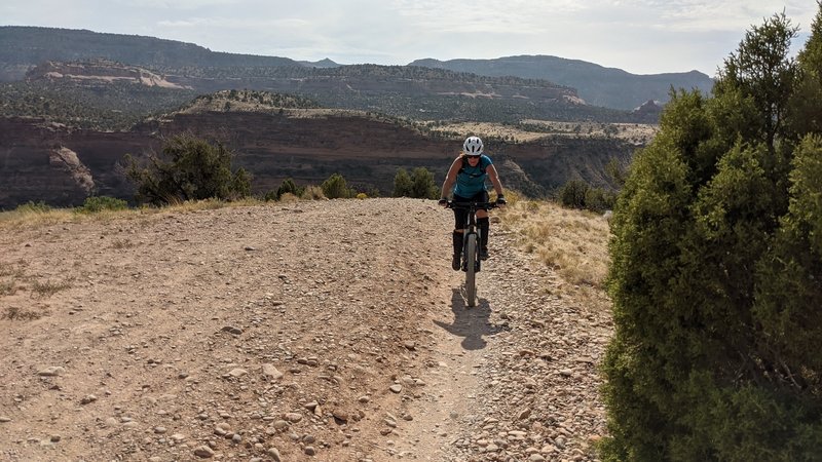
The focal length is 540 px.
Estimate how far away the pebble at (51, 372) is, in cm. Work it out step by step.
Opposite edges: (37, 372), (65, 370)
Physical size ≈ 25.7 cm
Apparent size = √((65 - 37)² + (372 - 370)²) = 28 px
Depth = focal length × physical size / apparent size = 540 × 25.7 / 28 = 495.6 cm
